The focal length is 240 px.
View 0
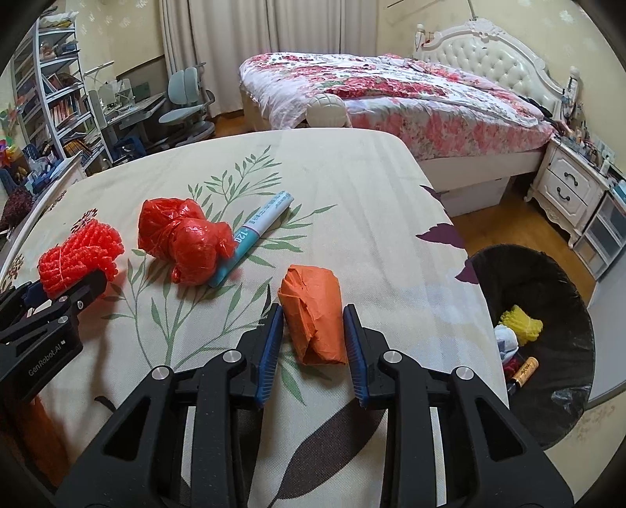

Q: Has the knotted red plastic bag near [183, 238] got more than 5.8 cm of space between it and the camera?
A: yep
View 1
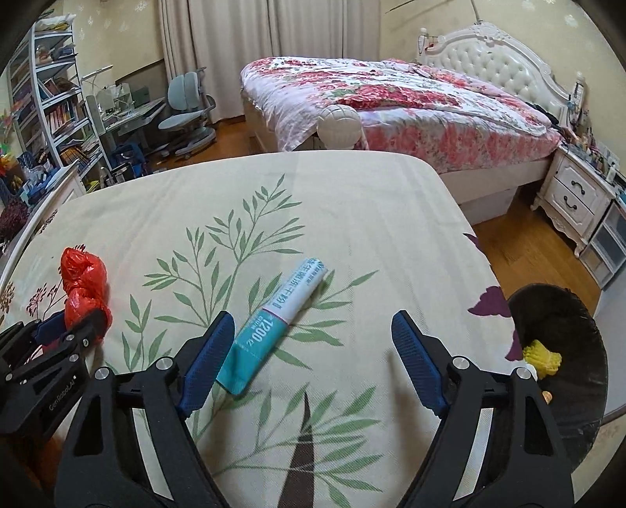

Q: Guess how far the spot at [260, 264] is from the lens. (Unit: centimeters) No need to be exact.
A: 17 cm
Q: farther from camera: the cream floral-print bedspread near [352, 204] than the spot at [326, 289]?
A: yep
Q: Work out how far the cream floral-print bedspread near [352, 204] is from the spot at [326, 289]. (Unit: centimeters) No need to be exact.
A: 9 cm
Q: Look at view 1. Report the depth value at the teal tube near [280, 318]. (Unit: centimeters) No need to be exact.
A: 13 cm
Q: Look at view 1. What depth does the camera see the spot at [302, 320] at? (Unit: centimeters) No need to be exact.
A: 14 cm
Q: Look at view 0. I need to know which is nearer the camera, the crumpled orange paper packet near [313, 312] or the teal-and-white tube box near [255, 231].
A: the crumpled orange paper packet
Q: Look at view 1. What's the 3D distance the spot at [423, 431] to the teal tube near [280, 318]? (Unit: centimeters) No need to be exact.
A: 10 cm
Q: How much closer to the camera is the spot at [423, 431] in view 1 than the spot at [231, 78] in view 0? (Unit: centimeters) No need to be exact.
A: 194 cm
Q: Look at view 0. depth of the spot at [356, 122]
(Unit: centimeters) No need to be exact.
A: 53 cm
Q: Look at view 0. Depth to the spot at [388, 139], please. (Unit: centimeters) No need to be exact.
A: 30 cm
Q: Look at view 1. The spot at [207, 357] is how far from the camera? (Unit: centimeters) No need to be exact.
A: 8 cm
